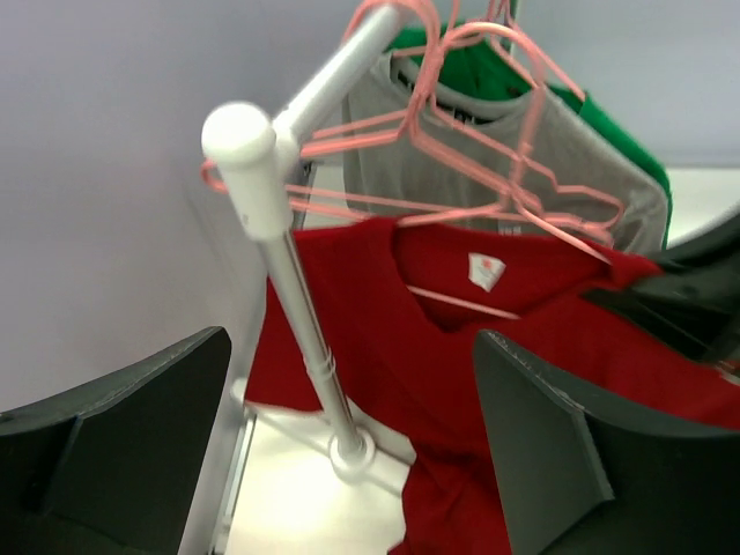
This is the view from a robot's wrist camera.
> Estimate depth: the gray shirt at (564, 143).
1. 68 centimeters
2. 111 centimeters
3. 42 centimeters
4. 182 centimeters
3
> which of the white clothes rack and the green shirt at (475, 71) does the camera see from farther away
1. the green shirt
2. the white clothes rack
1
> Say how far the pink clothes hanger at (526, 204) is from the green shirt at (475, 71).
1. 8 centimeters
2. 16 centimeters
2
